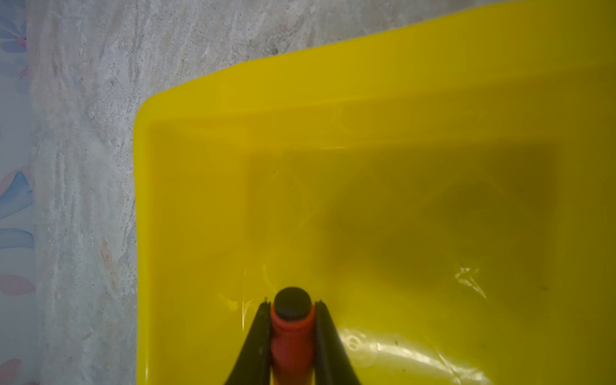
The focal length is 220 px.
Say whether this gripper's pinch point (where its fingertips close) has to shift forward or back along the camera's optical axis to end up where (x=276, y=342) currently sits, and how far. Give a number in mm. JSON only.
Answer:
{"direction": "back", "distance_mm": 25}

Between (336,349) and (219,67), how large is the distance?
188mm

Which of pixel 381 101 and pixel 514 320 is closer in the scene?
pixel 381 101

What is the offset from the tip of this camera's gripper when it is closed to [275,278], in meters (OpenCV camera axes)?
(-0.012, 0.007, 0.058)

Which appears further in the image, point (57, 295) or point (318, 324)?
point (57, 295)

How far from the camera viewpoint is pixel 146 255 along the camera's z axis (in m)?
0.098

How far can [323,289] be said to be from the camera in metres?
0.141

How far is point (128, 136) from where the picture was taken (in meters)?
0.220

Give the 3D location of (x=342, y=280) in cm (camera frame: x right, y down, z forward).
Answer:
(3.0, 5.3, 13.6)

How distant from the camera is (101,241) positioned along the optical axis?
0.804 feet

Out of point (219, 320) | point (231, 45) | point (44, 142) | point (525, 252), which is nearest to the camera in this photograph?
point (525, 252)

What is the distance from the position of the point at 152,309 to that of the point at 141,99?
0.637ft

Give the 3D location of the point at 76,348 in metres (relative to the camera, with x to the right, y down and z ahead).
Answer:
(-0.282, 0.191, 0.279)

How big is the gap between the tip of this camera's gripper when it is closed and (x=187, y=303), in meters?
0.059

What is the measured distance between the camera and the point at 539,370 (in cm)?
9.4

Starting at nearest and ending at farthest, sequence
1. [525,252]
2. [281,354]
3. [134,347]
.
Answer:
1. [281,354]
2. [525,252]
3. [134,347]

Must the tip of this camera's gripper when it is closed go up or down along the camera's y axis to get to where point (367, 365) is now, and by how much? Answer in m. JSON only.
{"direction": "down", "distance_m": 0.048}

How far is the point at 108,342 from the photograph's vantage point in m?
0.247

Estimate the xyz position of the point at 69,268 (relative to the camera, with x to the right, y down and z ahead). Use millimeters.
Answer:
(-289, 92, 278)

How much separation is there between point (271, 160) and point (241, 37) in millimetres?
94

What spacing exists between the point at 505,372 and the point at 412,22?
16.8 centimetres

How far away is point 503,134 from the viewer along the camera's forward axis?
0.096m

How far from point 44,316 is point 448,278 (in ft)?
1.665

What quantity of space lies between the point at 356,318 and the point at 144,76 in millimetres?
265

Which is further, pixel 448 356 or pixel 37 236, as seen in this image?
pixel 37 236

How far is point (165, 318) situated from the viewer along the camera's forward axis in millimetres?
103

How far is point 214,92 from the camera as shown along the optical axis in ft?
0.279
